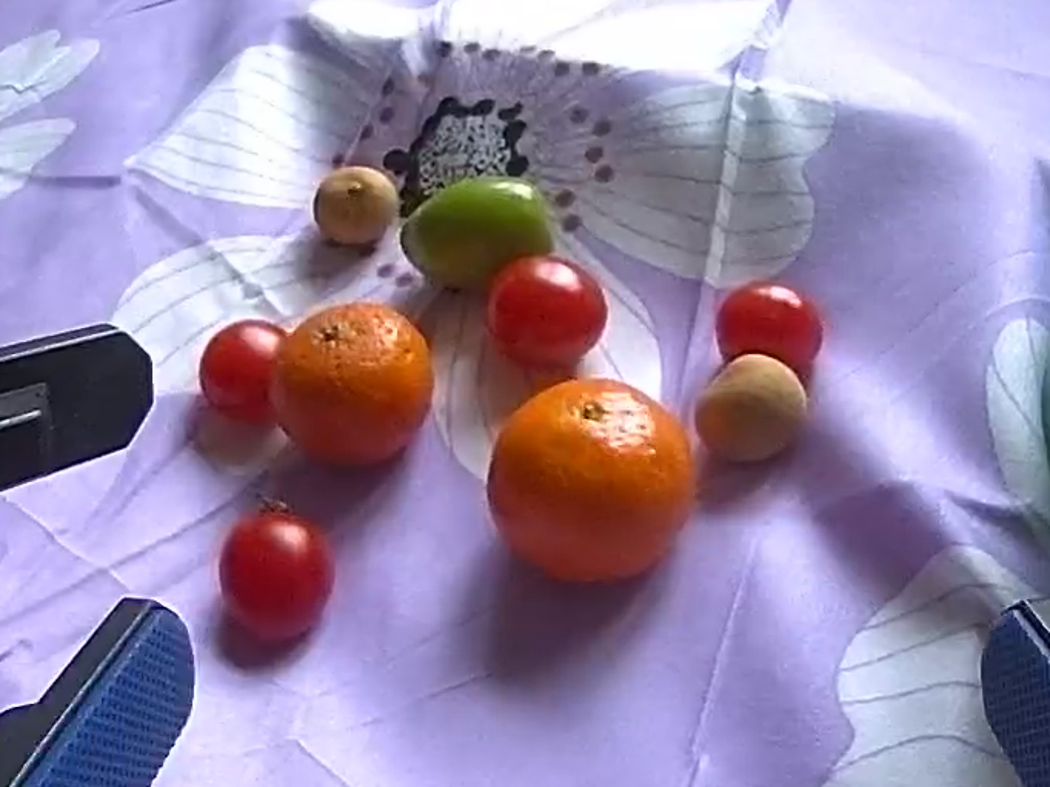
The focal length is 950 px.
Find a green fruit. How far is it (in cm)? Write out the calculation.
Pixel: (470, 230)
Endpoints: (412, 264), (541, 195)
Size in the image = sqrt((541 - 412)**2 + (264 - 195)**2) = 146 px
Real size ~ 4.3 cm
Distance = focal length * real size / size in the image = 950 * 4.3 / 146 = 28.0 cm
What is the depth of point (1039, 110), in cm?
32.0
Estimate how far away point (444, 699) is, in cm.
19.2
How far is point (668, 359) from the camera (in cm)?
26.2
